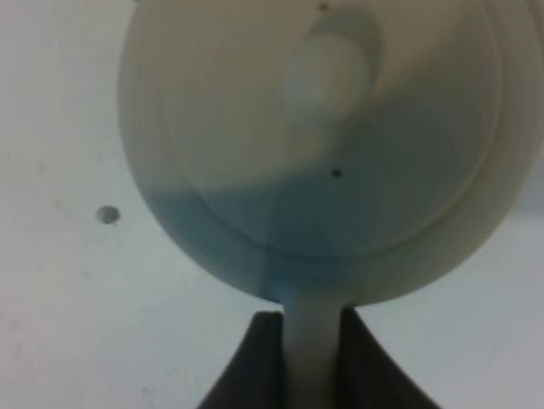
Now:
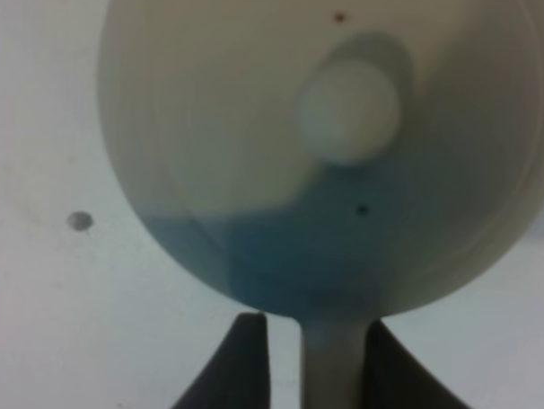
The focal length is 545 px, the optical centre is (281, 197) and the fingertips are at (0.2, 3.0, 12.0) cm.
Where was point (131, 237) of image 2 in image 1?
[154, 230]
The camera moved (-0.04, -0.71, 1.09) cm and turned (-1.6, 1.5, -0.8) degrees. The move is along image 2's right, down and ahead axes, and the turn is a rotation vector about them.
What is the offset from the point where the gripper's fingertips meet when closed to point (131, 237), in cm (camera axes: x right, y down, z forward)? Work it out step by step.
In image 1: (154, 230)
Lens distortion: small
Without the rotation = (154, 230) rotated by (1.6, -1.5, 0.8) degrees = (139, 213)
Disparity in y = 213 - 237 = -24 px
Pixels from centre = 213 - 197 = 16 px
Depth = (focal length · move down - pixels from centre · move ahead) / disparity = (545 · (-0.71) - 16 · 1.09) / (-24) = (-386.95 - 17.44) / (-24) = -404.39 / (-24) = 16.8 cm
Right of the camera = (x - centre x) · depth / focal length = (131 - 281) · 16.8 / 545 = -4.6 cm
Down from the camera = (y - centre y) · depth / focal length = (237 - 197) · 16.8 / 545 = 1.2 cm
From the fingertips = (right, down, depth) - fingertips = (-4.6, 1.2, 16.8) - (0.2, 3.0, 12.0) = (-4.8, -1.8, 4.8) cm
Would the fingertips close on that exact spot? no
